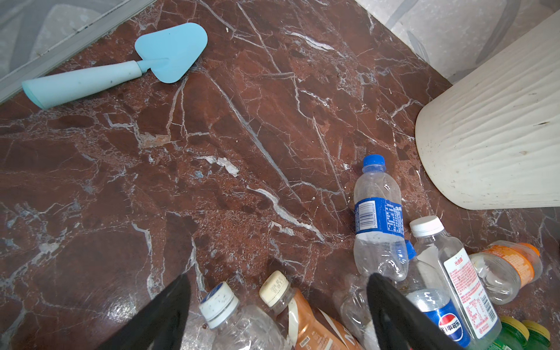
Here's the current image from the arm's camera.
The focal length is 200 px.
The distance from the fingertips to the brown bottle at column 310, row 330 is 14.6 centimetres.
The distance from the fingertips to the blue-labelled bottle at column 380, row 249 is 18.1 centimetres.
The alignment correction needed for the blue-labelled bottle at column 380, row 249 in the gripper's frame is 11.9 centimetres to the right and 8.8 centimetres down.
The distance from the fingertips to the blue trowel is 30.5 centimetres.
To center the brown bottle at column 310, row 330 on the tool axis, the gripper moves 3.3 centimetres to the right and 13.3 centimetres down.
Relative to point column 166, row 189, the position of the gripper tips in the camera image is lower.
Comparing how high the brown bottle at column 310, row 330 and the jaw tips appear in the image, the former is lower.
